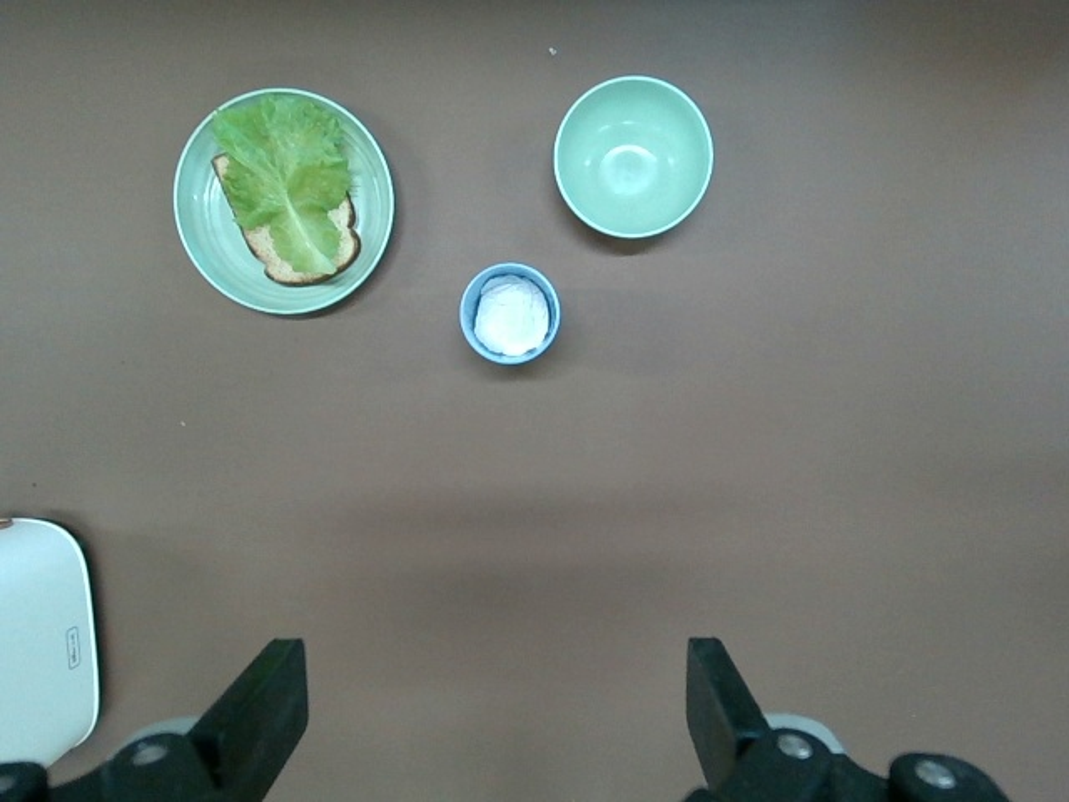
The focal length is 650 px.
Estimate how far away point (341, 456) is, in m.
0.63
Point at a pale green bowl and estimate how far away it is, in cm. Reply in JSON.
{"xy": [632, 149], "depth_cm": 58.5}
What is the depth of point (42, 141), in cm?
60.3
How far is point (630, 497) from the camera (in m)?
0.63
